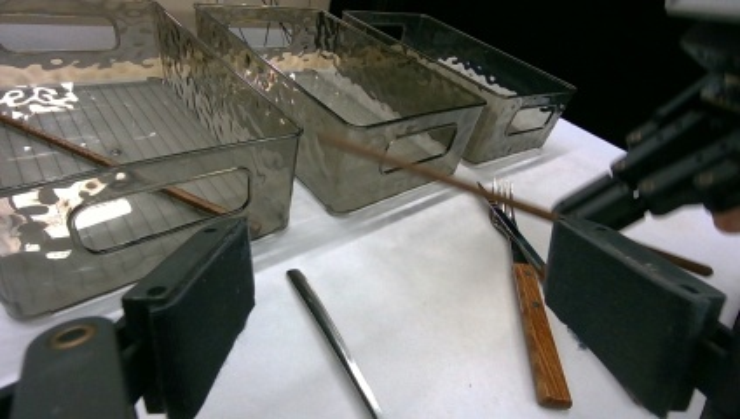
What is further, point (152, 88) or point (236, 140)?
point (152, 88)

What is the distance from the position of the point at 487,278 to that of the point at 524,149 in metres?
0.228

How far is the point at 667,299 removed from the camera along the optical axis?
6.3 cm

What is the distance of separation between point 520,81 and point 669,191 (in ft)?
1.091

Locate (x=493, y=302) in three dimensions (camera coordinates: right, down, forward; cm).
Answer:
(8.2, 6.2, 25.2)

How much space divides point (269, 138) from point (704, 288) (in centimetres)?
18.7

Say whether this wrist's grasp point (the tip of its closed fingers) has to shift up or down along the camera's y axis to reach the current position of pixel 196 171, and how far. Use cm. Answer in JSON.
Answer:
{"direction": "up", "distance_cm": 2.6}

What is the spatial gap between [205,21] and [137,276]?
27.0 cm

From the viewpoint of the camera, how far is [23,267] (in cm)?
16.1

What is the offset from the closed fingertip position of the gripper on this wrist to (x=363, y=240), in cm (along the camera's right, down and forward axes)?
(-1.4, 1.4, 16.0)

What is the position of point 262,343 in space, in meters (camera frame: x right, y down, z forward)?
(-0.056, 0.069, 0.196)

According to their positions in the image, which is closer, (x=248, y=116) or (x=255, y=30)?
(x=248, y=116)

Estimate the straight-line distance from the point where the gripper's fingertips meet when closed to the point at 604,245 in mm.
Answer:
53

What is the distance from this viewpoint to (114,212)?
240mm

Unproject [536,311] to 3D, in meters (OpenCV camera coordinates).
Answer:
(0.105, 0.064, 0.238)

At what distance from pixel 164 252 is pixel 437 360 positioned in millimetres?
160

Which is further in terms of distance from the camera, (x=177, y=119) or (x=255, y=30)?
(x=255, y=30)

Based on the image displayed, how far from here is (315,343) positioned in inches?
7.96

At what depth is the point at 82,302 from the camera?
189mm

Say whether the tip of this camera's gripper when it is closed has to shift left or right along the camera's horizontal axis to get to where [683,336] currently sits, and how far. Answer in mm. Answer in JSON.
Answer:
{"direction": "right", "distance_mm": 41}

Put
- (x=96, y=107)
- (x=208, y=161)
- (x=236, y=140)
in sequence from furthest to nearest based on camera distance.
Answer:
(x=96, y=107), (x=236, y=140), (x=208, y=161)

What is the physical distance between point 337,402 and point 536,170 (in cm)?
34.1

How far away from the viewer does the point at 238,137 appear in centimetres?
28.6

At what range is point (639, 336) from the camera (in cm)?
6.8

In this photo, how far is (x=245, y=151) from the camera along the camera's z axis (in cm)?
19.8

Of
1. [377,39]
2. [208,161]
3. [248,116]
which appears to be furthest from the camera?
[377,39]

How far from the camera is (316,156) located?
277mm
